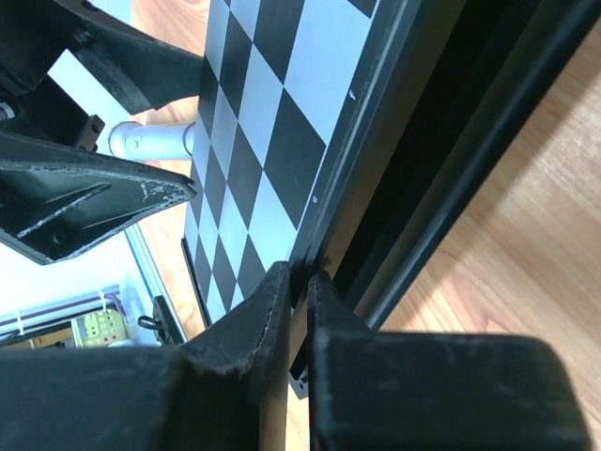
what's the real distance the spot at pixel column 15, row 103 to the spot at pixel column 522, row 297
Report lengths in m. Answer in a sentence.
The estimated distance from the spot at pixel column 522, row 297 to the spot at pixel column 15, row 103 is 0.254 meters.
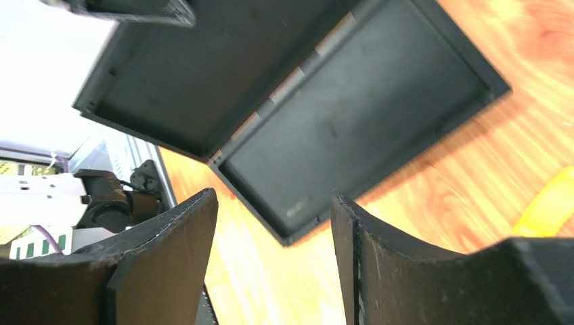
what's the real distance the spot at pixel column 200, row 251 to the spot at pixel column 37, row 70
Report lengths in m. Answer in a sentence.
The estimated distance from the spot at pixel column 37, row 70 to the spot at pixel column 200, row 251 is 0.645 meters.
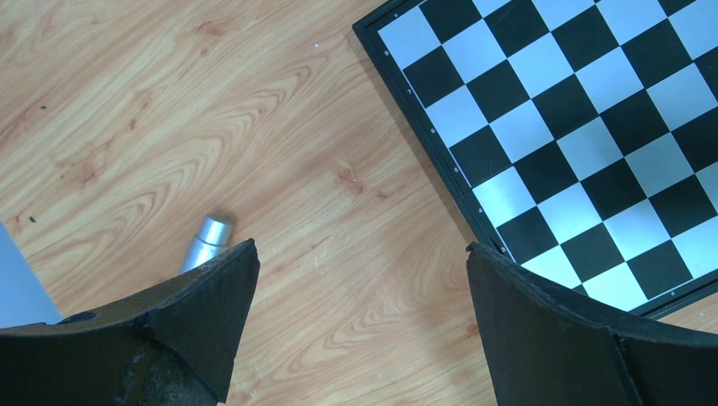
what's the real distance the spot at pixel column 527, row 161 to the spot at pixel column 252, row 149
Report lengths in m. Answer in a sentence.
The estimated distance from the spot at pixel column 252, row 149 to the spot at pixel column 527, row 161 is 0.230 meters.
